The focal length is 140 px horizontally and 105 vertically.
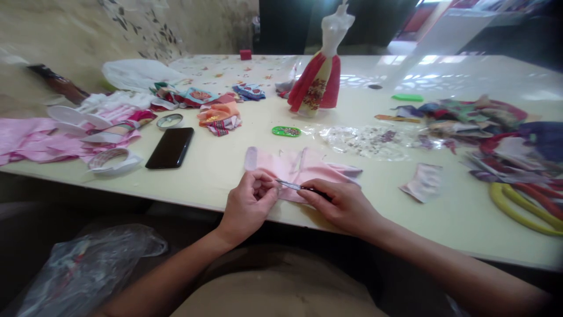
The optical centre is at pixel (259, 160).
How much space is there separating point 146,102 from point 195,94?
17.3cm

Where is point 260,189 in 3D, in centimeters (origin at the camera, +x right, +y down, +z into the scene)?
(0.1, 6.6, 23.9)

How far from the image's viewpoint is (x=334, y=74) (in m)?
0.33

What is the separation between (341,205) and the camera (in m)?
0.18

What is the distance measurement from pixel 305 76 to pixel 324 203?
376mm

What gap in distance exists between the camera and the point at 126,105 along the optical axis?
45.7cm

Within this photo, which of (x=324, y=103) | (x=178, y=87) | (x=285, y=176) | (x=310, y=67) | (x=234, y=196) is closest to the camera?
(x=234, y=196)

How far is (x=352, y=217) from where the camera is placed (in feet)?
0.56

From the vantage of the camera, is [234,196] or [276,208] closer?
[234,196]

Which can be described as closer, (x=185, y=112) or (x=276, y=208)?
(x=276, y=208)

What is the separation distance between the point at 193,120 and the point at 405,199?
57.3 cm

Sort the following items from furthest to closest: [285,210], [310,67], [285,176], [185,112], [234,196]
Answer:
[185,112], [310,67], [285,176], [285,210], [234,196]

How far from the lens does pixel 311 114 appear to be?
0.41 m

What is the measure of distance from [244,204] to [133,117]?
0.49 metres

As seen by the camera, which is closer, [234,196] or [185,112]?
[234,196]

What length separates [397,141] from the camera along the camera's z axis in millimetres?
340

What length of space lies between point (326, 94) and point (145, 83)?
70.3cm

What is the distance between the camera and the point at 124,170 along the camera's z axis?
0.993ft

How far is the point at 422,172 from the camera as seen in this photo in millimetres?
280

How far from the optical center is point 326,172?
277 mm

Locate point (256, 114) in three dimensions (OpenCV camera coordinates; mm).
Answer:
(-13, -201, 445)

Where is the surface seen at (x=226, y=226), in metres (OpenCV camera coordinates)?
(-0.046, 0.117, 0.185)

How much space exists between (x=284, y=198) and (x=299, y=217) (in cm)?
4.7
